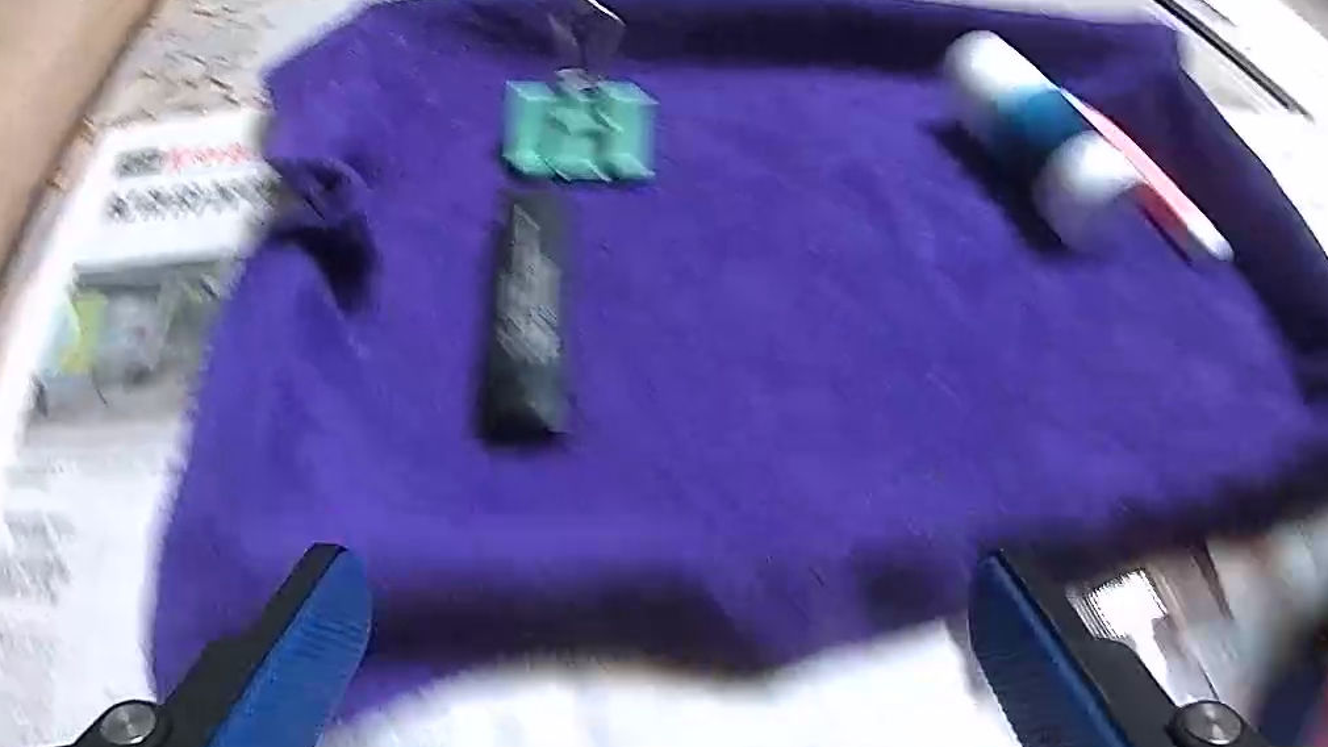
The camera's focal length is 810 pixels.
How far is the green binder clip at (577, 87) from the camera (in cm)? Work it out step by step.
Actual span ≈ 4.2 cm
Endpoints: (508, 86), (642, 89)
Span in pixels = sqrt((642 - 508)^2 + (89 - 86)^2) = 134 px
Depth = focal length * actual span / span in pixels = 810 * 4.2 / 134 = 25.4 cm
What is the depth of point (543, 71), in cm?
27.3
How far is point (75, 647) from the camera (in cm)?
14.6
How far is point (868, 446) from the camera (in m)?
0.195
